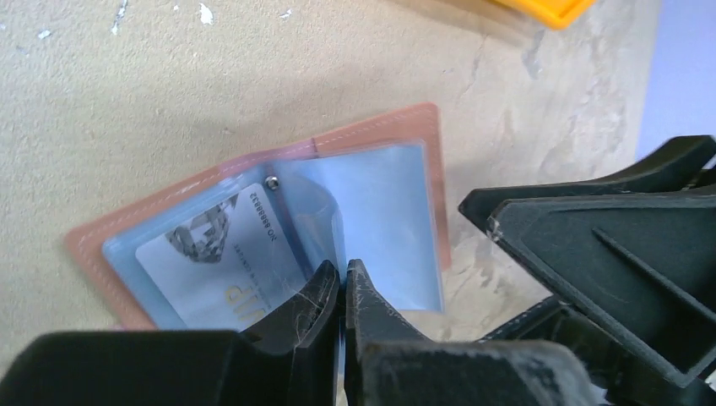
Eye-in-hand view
1. Looking at this photo, what's the depth of the card holder seen at (371,221) in centimeters?
About 19.8 centimetres.
2. hey which is further back, the point at (163,53) or the point at (576,123)
The point at (576,123).
3. Distance of the point at (0,242) from the lens in centimeters?
About 11.8 centimetres.
4. Next: the point at (241,381) or the point at (286,334), which is closer to the camera?
The point at (241,381).
5. Depth estimate for the point at (91,288), please. In centimeters, please.
About 13.5 centimetres.
6. Could you work out the distance between the card holder seen at (371,221) and the point at (286,334) in centimeters?
About 12.7 centimetres.
7. Q: distance between the point at (163,53) and the point at (241,381) in centimeters?
About 14.3 centimetres.
